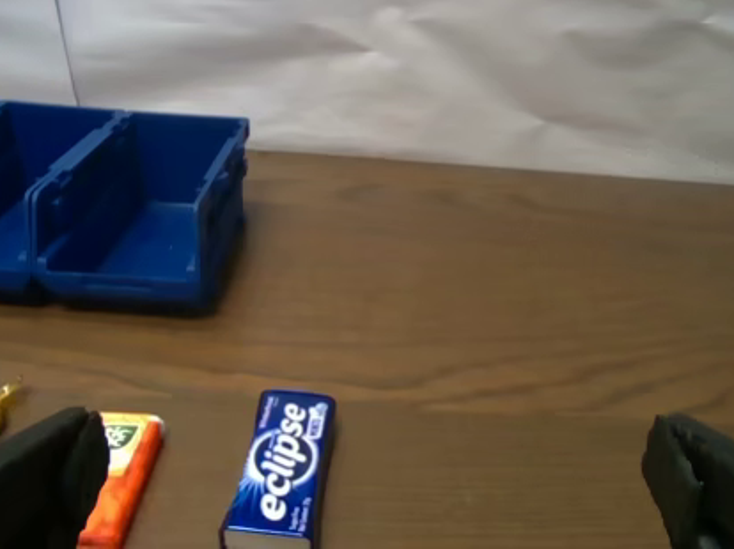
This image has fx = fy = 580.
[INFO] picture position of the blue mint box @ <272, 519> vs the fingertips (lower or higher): Lower.
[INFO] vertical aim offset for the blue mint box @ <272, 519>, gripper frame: Down: 5 in.
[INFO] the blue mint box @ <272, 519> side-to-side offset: Left: 2 in.
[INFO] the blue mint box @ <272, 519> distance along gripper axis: 3 in.
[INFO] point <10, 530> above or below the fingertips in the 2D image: Below.
